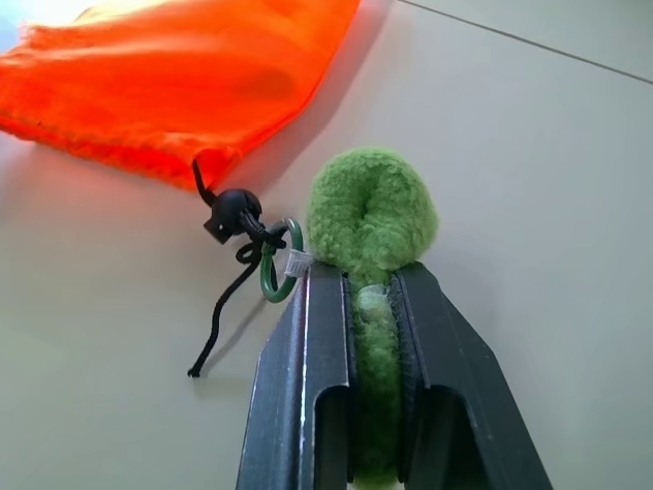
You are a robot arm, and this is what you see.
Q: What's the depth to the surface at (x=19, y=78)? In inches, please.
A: It's 6.8 in away.
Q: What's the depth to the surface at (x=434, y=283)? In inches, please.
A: It's 3.1 in away.
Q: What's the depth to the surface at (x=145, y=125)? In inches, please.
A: It's 6.8 in away.
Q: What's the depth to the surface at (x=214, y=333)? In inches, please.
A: It's 5.4 in away.
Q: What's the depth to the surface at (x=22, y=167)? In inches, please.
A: It's 7.3 in away.
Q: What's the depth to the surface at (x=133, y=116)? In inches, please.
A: It's 6.9 in away.
